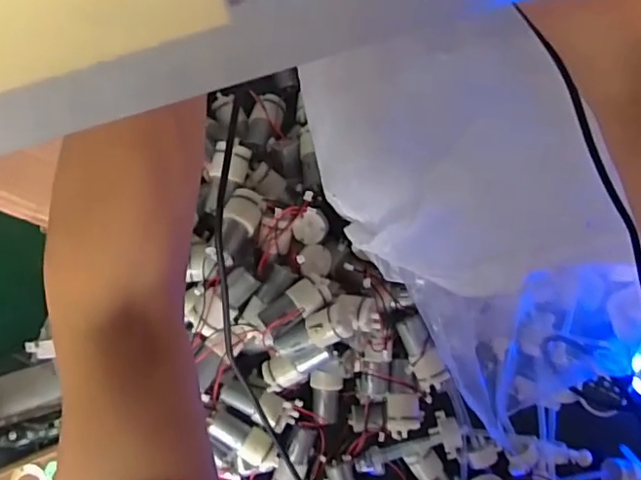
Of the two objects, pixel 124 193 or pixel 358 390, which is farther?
pixel 358 390

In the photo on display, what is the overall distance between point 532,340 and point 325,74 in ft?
0.946

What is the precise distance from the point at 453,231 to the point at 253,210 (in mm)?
177

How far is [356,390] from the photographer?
53.1cm

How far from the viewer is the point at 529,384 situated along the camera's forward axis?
54.3cm

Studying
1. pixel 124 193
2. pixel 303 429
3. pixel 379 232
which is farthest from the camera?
pixel 303 429

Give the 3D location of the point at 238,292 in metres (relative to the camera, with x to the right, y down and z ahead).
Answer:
(-0.065, 0.042, 0.464)

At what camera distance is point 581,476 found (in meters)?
0.538

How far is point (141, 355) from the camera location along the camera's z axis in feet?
0.896

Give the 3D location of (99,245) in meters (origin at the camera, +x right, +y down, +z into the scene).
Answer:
(-0.103, 0.003, 0.275)

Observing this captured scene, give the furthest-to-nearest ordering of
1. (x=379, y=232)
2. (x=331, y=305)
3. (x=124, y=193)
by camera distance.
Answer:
1. (x=331, y=305)
2. (x=379, y=232)
3. (x=124, y=193)

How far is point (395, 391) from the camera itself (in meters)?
0.509

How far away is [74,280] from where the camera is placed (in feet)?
0.907

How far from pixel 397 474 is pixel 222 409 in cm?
18.0

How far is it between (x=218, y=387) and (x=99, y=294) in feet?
0.753

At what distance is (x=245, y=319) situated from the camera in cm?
47.2

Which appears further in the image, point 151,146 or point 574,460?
point 574,460

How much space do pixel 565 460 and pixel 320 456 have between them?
0.225 meters

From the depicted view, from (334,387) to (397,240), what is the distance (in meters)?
0.194

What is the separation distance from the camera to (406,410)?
492 millimetres

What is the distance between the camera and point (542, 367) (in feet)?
1.718

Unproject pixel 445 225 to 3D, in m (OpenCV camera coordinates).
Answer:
(0.080, -0.009, 0.373)

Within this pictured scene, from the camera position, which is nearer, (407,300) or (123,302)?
(123,302)
